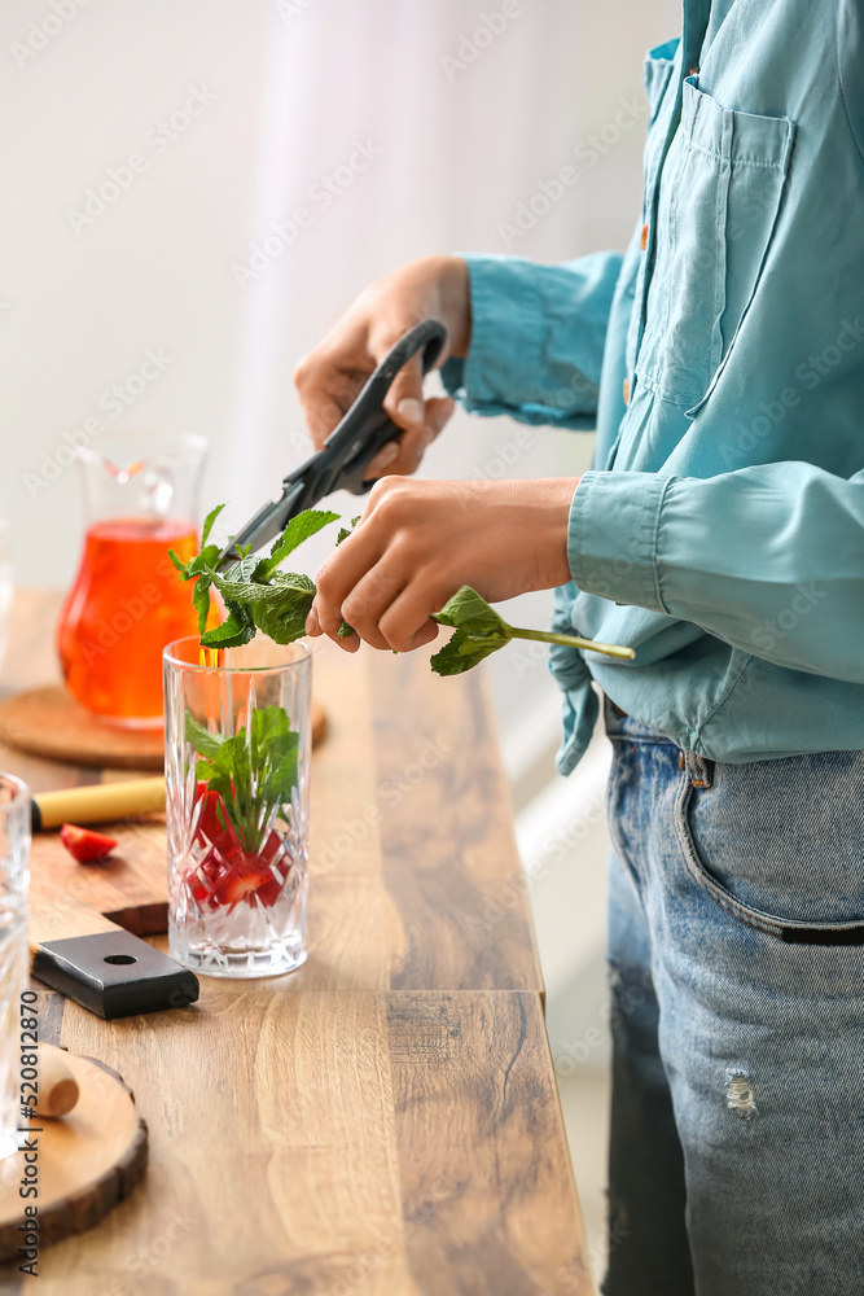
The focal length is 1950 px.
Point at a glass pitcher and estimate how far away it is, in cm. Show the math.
Location: (130, 572)
Endpoints: (109, 722), (150, 434)
Span in the image = √((150 − 109)² + (722 − 434)²) = 291 px
True span ≈ 18.1 cm
Depth = focal length × true span ÷ span in the image = 1950 × 18.1 ÷ 291 = 121.3 cm
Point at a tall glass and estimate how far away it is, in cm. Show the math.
Location: (237, 805)
Endpoints: (237, 649), (240, 976)
Span in the image = √((240 − 237)² + (976 − 649)²) = 327 px
True span ≈ 15.7 cm
Depth = focal length × true span ÷ span in the image = 1950 × 15.7 ÷ 327 = 93.6 cm
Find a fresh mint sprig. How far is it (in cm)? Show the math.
Location: (295, 598)
Endpoints: (179, 570), (634, 656)
Span in the image = √((634 − 179)² + (656 − 570)²) = 463 px
True span ≈ 21.7 cm
Depth = focal length × true span ÷ span in the image = 1950 × 21.7 ÷ 463 = 91.4 cm
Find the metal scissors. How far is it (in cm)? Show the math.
Location: (341, 447)
Endpoints: (224, 567), (444, 328)
Span in the image = √((444 − 224)² + (567 − 328)²) = 325 px
True span ≈ 17.8 cm
Depth = focal length × true span ÷ span in the image = 1950 × 17.8 ÷ 325 = 106.8 cm
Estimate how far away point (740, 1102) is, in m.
0.940
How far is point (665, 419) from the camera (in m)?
0.940
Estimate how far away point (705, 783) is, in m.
0.946
